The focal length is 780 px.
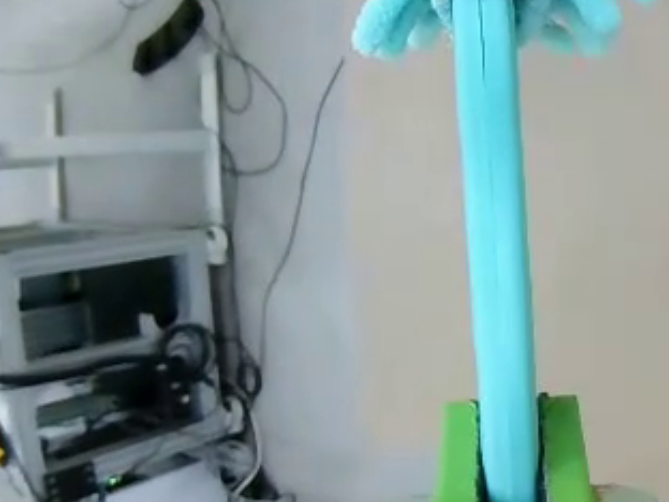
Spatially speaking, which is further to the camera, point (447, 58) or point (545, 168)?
point (447, 58)

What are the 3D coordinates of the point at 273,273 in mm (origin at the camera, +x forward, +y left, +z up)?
(2119, 168, -61)

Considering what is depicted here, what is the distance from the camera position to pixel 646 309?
0.55 meters

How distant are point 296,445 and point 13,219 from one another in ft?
5.50

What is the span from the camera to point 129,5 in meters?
2.46

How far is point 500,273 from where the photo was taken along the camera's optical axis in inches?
4.69

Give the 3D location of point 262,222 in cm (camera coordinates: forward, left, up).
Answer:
(212.2, 19.7, 7.8)

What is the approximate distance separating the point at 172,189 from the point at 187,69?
362mm

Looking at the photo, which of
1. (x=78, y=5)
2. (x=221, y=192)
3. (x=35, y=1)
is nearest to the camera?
(x=221, y=192)

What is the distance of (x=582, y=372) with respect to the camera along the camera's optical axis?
59.9 cm

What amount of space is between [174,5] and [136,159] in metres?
0.51

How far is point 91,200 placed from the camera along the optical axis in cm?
269.3

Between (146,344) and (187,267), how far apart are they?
25.4 centimetres

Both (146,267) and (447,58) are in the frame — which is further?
(146,267)

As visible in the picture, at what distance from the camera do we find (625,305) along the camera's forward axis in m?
0.57

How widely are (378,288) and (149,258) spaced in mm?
1400

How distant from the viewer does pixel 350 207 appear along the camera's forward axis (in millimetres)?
737

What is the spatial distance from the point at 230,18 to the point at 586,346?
1770 mm

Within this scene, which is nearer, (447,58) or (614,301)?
(614,301)

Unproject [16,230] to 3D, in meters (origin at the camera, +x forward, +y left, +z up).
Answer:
(2.341, 1.016, 0.056)

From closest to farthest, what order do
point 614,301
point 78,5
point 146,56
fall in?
1. point 614,301
2. point 146,56
3. point 78,5

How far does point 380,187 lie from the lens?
71.0 cm

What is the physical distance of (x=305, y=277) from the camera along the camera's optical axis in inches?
80.28
